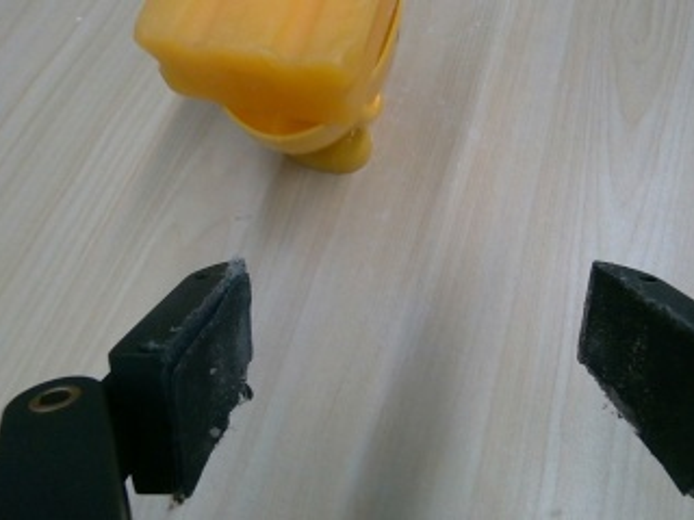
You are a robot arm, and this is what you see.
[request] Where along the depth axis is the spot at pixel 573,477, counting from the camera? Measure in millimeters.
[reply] 165
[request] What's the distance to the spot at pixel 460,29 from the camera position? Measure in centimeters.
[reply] 24.4
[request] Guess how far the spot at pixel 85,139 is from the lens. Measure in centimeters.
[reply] 24.2
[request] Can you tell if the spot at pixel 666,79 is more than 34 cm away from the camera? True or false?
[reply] false
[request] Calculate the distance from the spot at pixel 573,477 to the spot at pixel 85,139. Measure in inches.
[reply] 10.4
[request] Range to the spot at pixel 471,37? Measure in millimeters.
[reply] 242
